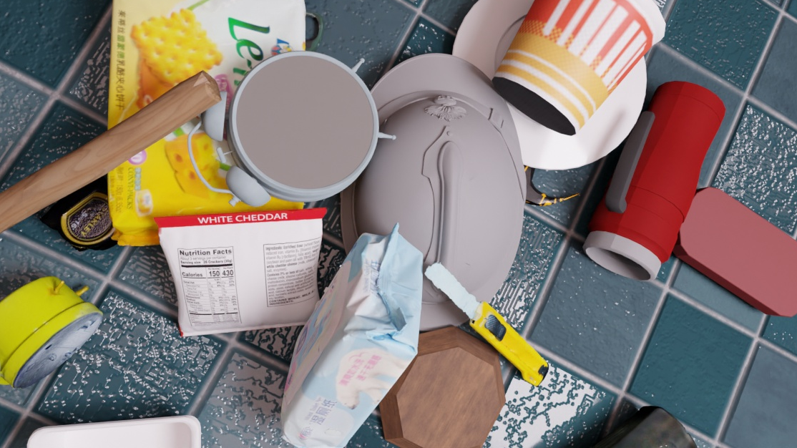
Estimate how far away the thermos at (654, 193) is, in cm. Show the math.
Opposite edges: (696, 84), (615, 273)
Actual span across the line of sight ≈ 21.0 cm
Apparent span = √((696 − 615)² + (273 − 84)²) = 206 px
Focal length ≈ 660 px
Depth = focal length × actual span ÷ apparent span = 660 × 21.0 ÷ 206 = 67.3 cm
